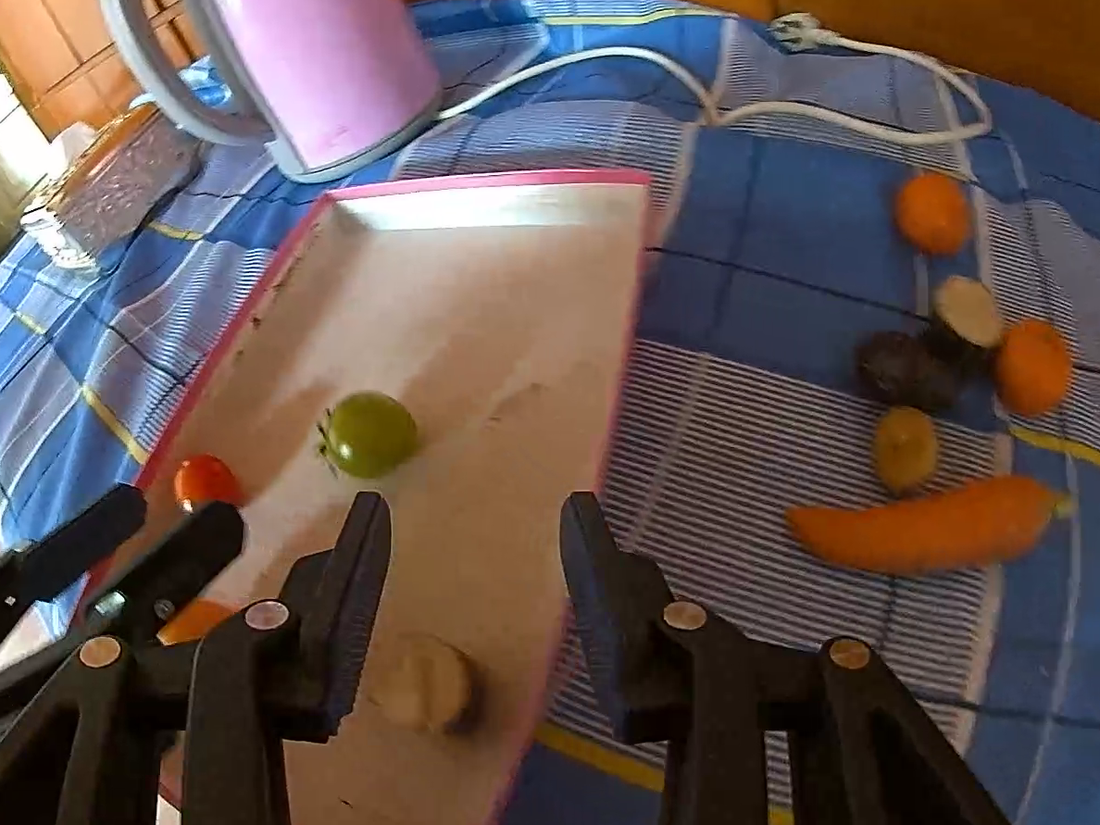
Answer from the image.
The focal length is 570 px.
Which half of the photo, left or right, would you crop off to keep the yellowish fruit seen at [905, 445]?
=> left
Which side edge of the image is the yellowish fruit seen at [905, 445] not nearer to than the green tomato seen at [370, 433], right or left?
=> left
